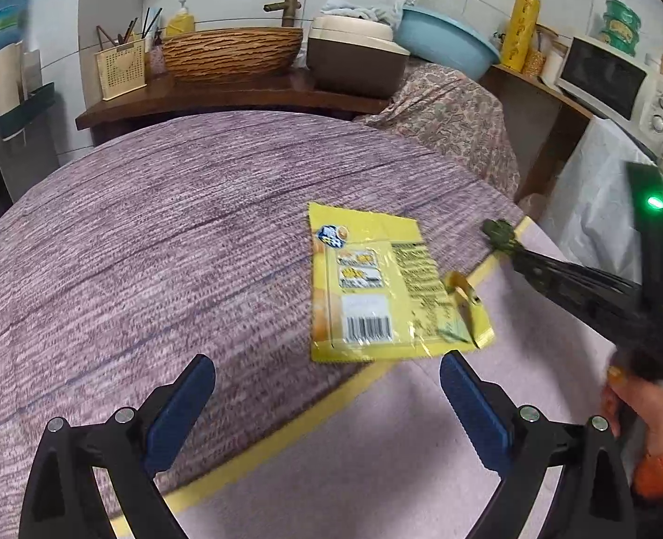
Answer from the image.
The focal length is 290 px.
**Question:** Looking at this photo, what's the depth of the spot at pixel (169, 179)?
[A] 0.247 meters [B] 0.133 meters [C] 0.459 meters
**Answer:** A

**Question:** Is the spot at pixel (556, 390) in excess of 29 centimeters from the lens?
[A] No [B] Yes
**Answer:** A

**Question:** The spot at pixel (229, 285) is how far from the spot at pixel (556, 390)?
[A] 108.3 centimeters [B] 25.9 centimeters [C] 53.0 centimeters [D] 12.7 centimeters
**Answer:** B

